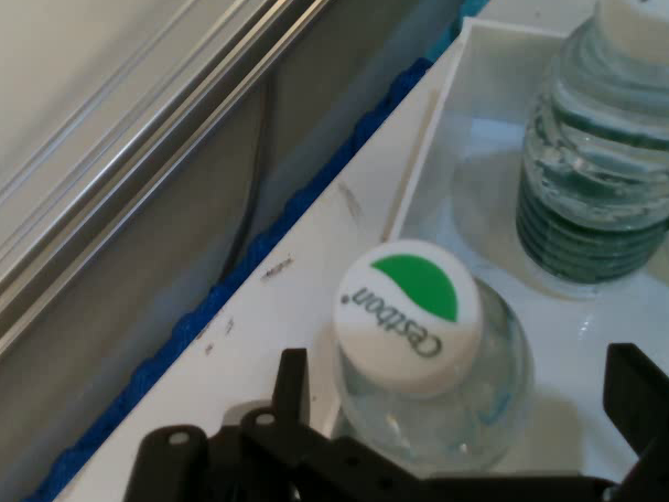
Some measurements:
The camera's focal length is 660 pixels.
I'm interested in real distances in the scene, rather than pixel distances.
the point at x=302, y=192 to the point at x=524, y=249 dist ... 43.0 centimeters
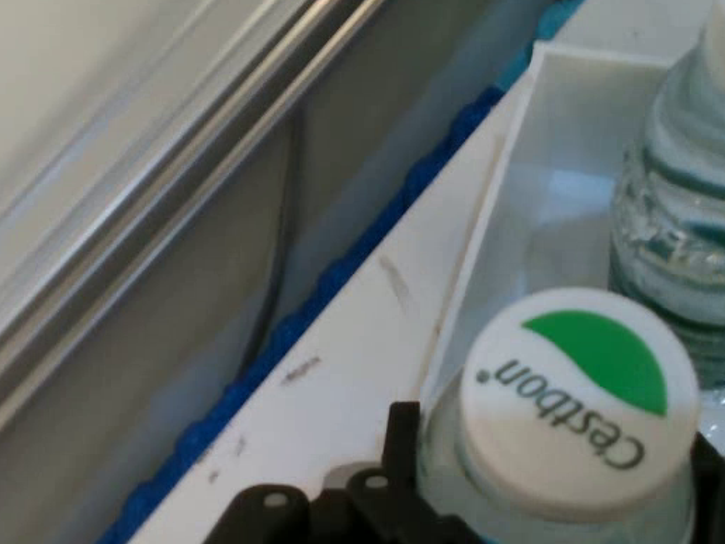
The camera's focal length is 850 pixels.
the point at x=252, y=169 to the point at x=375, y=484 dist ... 45.6 centimeters
